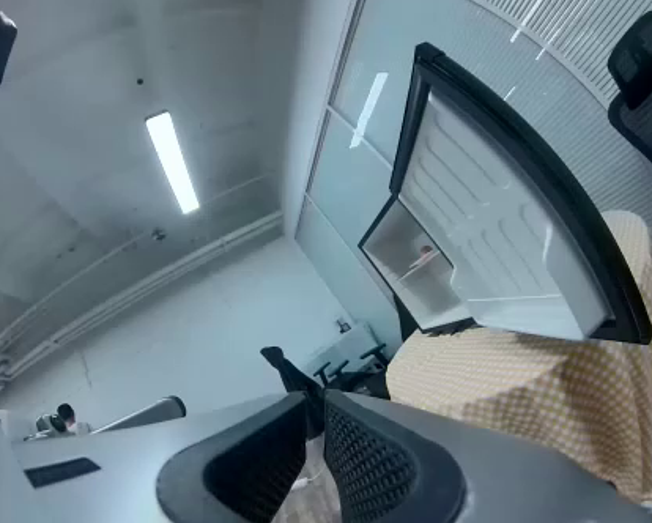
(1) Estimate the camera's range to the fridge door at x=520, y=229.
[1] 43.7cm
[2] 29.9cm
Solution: [2]
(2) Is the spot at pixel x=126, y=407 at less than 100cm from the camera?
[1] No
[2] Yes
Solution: [1]
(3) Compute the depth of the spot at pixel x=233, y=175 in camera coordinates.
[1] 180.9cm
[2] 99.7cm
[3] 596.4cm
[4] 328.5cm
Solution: [4]
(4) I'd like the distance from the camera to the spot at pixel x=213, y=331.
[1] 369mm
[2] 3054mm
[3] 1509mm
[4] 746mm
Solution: [2]
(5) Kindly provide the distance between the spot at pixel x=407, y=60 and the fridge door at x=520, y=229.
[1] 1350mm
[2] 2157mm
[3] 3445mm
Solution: [1]
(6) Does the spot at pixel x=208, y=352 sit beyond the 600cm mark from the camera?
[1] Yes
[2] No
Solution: [2]
